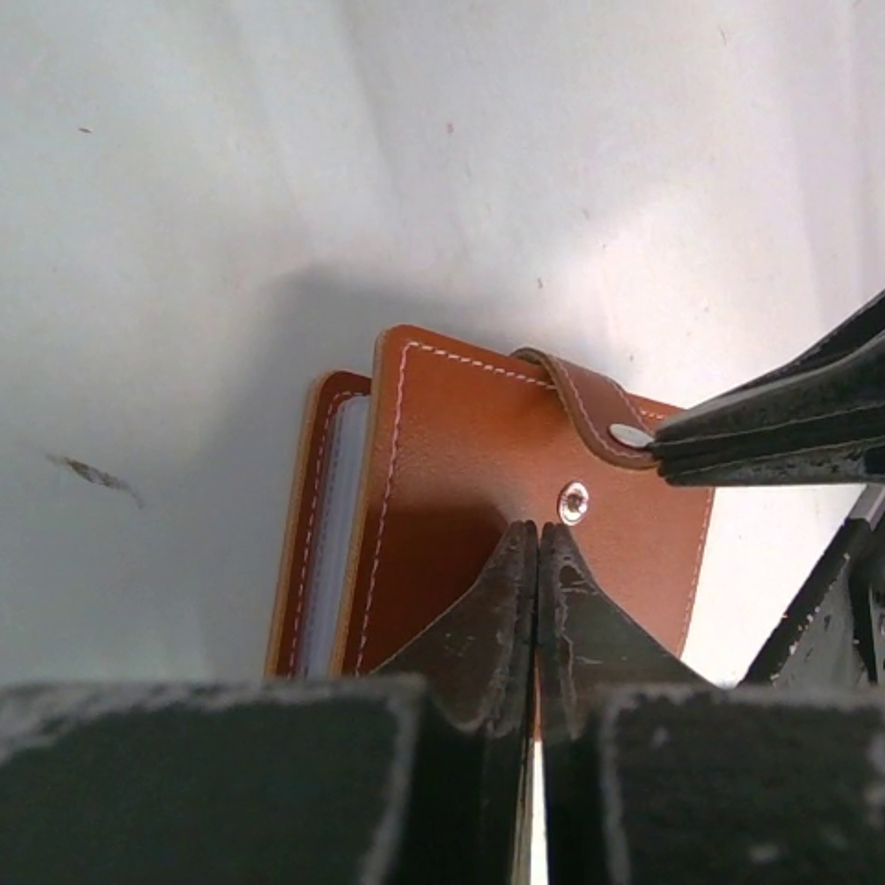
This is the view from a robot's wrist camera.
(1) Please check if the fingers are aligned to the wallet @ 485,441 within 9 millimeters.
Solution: No.
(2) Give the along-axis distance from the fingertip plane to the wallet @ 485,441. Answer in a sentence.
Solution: Projected onto the approach axis, the distance from the fingertips to the wallet @ 485,441 comes to 9 millimeters.
